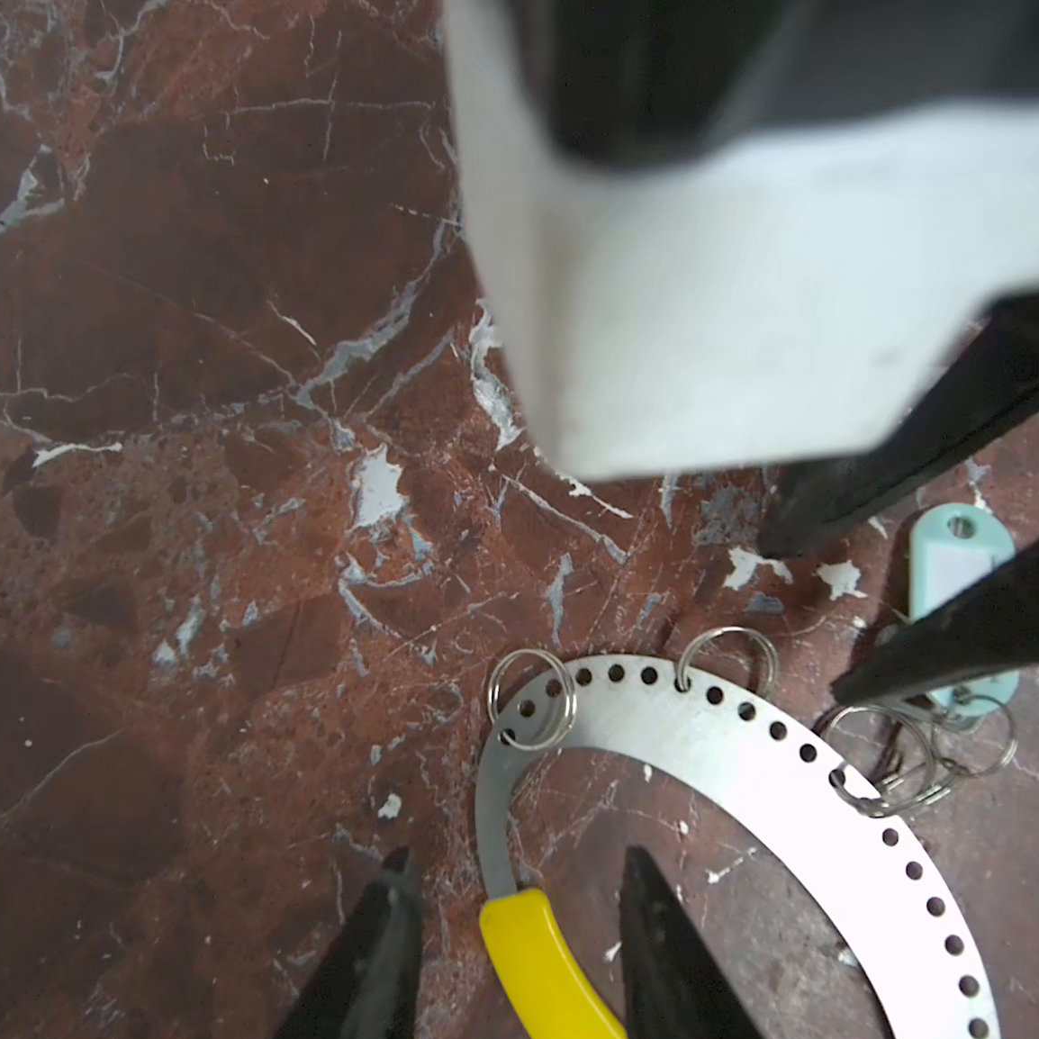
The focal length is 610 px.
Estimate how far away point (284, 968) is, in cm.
15.0
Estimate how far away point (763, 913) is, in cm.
14.5
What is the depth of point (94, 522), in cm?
17.3
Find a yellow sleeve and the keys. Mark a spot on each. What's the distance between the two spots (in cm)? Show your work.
Yellow sleeve: at (547, 973), depth ≈ 14.1 cm
Keys: at (912, 757), depth ≈ 14.8 cm
Gap in the image plane ≈ 10.0 cm
Depth gap = 14.8 - 14.1 = 0.7 cm
Straight-line distance = √(gap in the image plane² + depth gap²) = √(10.0² + 0.7²) = 10.0 cm
